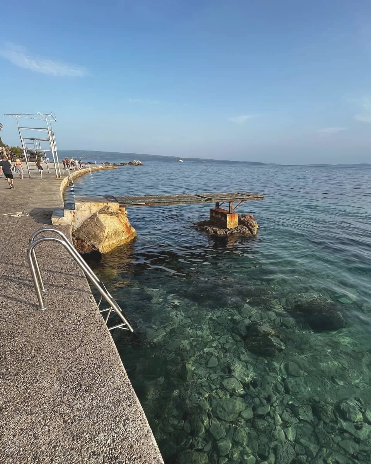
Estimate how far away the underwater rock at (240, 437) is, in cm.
305.3
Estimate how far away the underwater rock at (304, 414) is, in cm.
334.4
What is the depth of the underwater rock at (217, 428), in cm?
311.1
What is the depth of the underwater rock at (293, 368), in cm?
399.6
